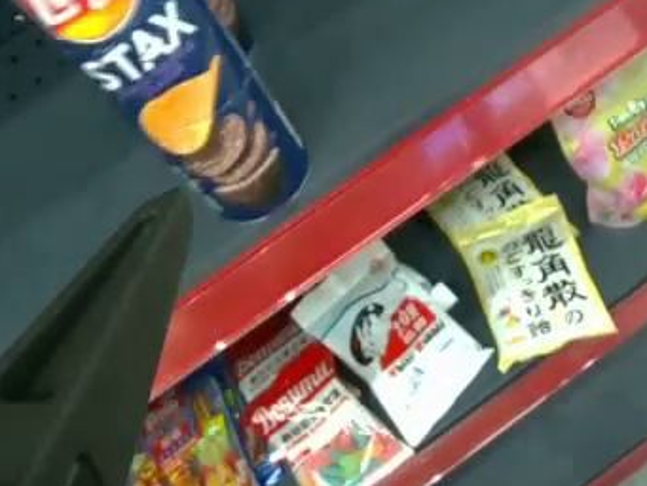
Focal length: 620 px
<question>Can you measure the blue chip can at (154, 50) to the top shelf at (410, 154)?</question>
<answer>roughly 15.0 cm</answer>
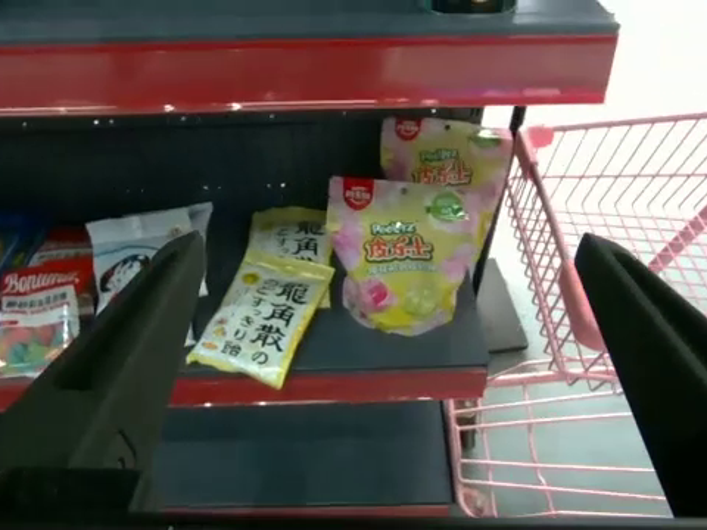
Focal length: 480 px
<question>Can you measure pixel (58, 252) to pixel (336, 242)?</question>
<answer>roughly 43.7 cm</answer>
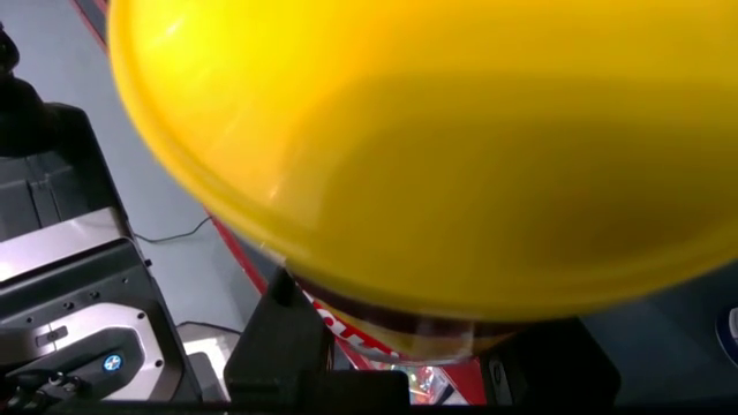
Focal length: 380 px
<question>Can you measure pixel (96, 364) to pixel (69, 369)?</question>
<answer>roughly 2.6 cm</answer>
